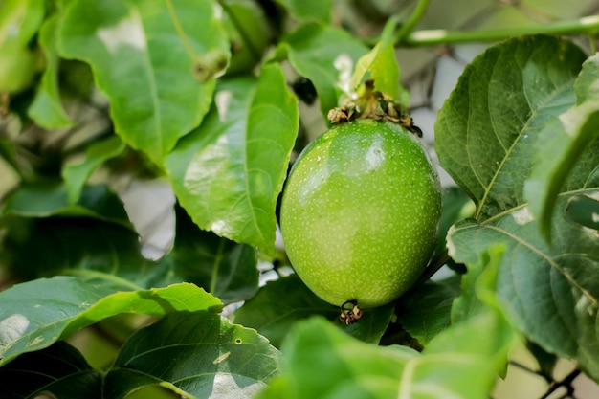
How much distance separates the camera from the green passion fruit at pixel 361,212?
around 28.0 cm

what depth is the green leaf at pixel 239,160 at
around 32.8 cm

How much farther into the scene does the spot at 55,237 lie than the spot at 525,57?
around 11.3 cm

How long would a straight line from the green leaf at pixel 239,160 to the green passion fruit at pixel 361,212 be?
around 6.6 cm

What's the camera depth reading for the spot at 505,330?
around 21.3 cm

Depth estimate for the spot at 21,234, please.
around 42.7 cm

